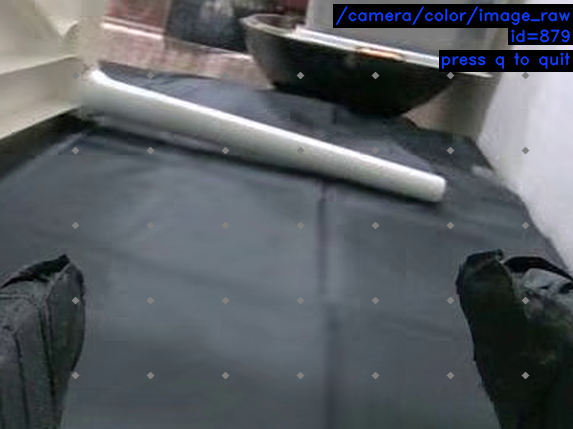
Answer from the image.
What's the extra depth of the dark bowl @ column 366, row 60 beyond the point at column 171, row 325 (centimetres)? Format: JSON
{"answer_cm": 51}
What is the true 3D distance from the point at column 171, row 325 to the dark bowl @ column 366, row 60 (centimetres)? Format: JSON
{"answer_cm": 61}
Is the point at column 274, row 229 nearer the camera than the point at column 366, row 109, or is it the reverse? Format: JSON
{"answer": "point at column 274, row 229"}
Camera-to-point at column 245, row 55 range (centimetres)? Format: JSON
{"answer_cm": 107}
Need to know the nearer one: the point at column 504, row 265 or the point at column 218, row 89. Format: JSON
{"answer": "point at column 504, row 265"}
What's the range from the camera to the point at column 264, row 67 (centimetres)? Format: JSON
{"answer_cm": 94}
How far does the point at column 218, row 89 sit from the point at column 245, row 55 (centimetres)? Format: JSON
{"answer_cm": 24}
